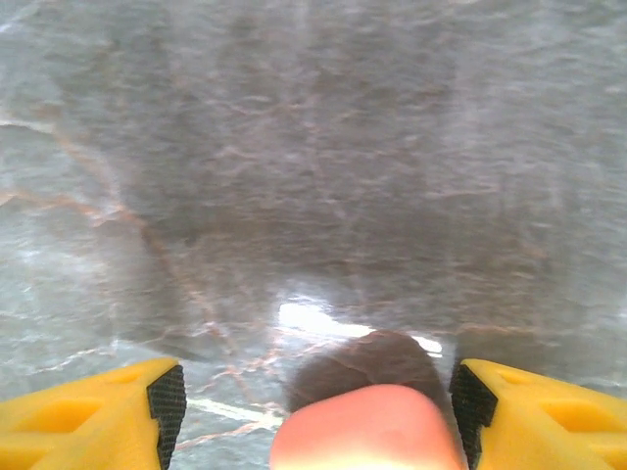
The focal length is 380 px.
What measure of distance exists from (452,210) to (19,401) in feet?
0.294

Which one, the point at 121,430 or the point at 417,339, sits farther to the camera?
the point at 417,339

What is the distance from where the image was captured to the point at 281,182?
81mm

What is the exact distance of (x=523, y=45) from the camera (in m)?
0.066

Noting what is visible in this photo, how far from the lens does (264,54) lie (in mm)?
72

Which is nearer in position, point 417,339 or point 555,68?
point 555,68

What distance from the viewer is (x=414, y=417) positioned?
85mm

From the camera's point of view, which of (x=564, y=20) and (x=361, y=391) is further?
(x=361, y=391)

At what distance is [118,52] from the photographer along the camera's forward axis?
76mm

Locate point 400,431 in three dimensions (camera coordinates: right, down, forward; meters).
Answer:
(0.018, 0.043, 0.082)

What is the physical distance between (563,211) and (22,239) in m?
0.124

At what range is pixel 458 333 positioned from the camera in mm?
88

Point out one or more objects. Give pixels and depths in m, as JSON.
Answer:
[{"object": "case", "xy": [367, 431], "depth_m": 0.083}]

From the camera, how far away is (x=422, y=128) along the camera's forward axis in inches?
2.89

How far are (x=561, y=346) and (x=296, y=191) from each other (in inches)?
2.72

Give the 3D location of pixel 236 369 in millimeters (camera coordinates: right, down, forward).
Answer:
(-21, 36, 100)

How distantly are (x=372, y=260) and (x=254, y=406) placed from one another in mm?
54

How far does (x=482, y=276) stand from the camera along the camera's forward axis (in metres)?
0.082
